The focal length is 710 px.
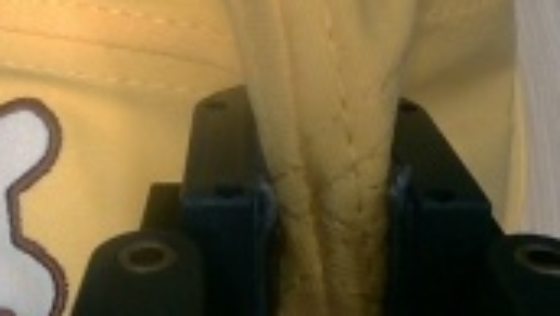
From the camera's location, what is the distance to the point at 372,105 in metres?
0.086

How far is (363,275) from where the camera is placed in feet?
0.292

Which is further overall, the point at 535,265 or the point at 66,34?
the point at 66,34

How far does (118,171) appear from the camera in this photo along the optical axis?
0.116 m

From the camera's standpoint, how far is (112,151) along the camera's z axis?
0.116m

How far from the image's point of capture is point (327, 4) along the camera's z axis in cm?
8.3

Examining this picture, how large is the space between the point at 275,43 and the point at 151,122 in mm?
40

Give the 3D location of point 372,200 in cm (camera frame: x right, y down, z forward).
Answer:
(1.1, 0.5, 8.7)

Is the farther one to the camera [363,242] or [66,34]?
[66,34]

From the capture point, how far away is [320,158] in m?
0.086

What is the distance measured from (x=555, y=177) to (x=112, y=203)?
392 mm

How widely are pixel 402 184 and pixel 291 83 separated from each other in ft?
0.058

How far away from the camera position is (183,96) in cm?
11.7

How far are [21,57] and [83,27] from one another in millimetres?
12

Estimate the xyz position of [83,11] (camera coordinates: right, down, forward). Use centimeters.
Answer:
(-3.2, -2.4, 11.3)

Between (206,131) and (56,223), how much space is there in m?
0.040

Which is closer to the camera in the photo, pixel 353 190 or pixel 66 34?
pixel 353 190

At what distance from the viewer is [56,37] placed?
11.4 cm

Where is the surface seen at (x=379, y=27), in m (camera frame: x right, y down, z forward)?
(0.012, -0.016, 0.089)

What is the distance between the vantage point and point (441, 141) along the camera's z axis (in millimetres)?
94
